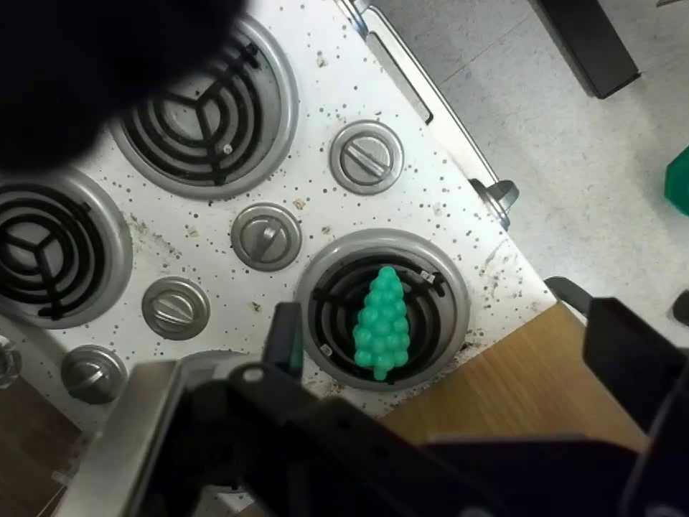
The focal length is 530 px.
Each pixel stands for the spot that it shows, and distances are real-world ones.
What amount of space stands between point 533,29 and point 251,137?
703 mm

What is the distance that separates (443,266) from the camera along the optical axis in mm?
395

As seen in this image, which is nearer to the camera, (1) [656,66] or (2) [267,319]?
(2) [267,319]

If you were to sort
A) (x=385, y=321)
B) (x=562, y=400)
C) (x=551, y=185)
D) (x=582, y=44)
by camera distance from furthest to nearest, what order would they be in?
(x=551, y=185) → (x=582, y=44) → (x=385, y=321) → (x=562, y=400)

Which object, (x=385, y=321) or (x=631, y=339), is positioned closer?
(x=631, y=339)

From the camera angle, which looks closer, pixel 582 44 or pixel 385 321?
pixel 385 321

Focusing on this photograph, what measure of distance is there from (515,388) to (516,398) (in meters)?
0.01

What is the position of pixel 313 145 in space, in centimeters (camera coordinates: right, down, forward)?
(-2.2, -8.3, 38.5)

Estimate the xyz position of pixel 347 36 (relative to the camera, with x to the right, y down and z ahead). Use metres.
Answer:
(0.002, -0.153, 0.362)

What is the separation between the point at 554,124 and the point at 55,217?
0.81 m

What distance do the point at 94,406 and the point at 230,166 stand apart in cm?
24.4

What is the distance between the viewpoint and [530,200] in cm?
96.6

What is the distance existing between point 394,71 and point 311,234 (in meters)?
0.20

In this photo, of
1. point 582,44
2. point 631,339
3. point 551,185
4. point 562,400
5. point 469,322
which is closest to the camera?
point 631,339

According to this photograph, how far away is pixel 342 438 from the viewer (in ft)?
0.28

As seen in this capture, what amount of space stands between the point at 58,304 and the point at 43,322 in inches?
0.85

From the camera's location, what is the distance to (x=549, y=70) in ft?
2.94

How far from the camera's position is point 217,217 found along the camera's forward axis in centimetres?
40.2

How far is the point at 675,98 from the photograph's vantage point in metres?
0.90

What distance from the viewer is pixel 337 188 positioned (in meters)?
0.39

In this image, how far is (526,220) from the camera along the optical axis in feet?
3.21

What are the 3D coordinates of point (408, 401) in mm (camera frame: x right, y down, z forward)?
(53, 119, 434)

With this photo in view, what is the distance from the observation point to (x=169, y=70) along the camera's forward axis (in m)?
0.36
